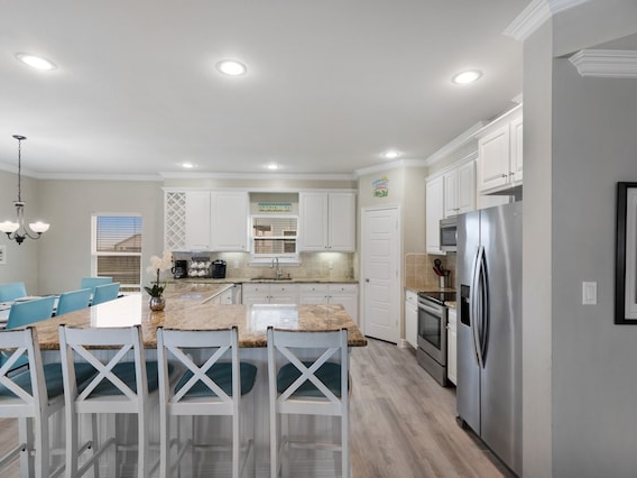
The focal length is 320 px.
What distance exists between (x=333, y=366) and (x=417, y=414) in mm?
1414

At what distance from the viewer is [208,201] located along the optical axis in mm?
5355

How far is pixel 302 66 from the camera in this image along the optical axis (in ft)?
7.19

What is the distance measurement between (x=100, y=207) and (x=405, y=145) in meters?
5.26

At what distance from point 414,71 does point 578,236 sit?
147 cm

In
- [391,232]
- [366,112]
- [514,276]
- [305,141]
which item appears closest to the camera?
[514,276]

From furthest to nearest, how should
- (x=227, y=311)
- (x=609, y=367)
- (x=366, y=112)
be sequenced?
(x=366, y=112) > (x=227, y=311) > (x=609, y=367)

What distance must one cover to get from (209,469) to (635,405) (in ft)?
7.79

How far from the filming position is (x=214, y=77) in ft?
7.61

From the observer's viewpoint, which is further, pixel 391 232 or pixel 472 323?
pixel 391 232

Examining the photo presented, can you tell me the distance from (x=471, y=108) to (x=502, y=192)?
86 cm

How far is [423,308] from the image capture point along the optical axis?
3.73 meters

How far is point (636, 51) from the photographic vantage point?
5.42 ft

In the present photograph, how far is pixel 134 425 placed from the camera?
1.93m

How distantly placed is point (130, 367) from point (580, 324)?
8.07 ft

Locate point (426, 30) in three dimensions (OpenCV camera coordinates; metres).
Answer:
(0.62, -1.19, 1.84)

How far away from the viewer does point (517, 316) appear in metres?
1.98

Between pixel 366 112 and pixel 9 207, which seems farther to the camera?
pixel 9 207

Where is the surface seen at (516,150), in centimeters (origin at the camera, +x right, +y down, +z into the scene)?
(144, -65, 238)

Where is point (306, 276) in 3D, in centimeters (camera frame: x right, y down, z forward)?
(-22, 68, 572)

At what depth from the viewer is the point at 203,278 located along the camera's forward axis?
538 centimetres

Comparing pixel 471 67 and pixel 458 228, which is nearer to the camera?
pixel 471 67

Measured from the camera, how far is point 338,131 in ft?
11.4
